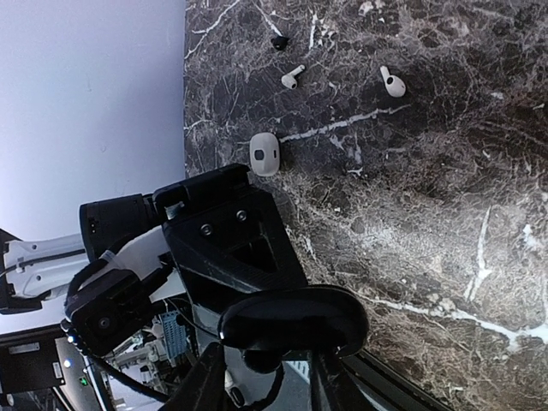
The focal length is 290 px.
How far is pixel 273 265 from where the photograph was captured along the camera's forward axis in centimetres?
13.5

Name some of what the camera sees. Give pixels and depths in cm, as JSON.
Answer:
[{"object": "table", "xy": [445, 214], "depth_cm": 18.8}]

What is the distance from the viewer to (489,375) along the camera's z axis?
0.517 feet

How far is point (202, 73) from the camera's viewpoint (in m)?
0.507

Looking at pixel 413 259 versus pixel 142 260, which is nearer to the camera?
pixel 142 260

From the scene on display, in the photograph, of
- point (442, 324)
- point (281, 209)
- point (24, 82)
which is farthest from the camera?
point (24, 82)

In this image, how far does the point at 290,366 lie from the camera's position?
40.1 centimetres

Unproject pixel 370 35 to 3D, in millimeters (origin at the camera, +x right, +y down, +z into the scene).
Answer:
(89, -146, 211)

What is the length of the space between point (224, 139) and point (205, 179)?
30.8 centimetres

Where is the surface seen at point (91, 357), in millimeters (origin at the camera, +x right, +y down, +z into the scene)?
(-99, 86, 131)

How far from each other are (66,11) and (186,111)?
0.384 metres

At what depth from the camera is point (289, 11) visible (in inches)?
11.22

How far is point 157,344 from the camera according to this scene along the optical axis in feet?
3.966

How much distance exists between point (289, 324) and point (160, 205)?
0.111 metres

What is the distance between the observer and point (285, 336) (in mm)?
93

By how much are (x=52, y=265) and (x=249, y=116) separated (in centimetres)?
31.1

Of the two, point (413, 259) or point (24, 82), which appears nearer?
point (413, 259)

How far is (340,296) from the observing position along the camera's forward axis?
0.317ft
